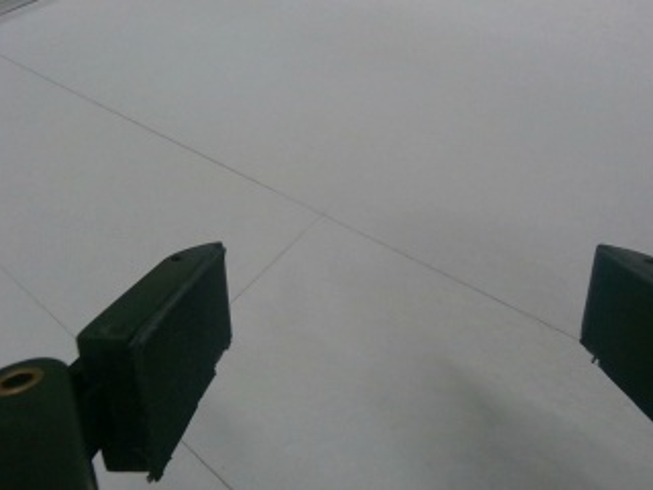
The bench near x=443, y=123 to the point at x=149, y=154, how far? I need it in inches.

5.8 inches

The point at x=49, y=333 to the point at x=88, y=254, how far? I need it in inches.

1.4 inches

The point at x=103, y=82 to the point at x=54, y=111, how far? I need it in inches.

1.3 inches

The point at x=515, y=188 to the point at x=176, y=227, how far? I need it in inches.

5.6 inches

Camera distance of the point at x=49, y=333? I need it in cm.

16.5 centimetres

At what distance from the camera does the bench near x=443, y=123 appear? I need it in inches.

8.4 inches

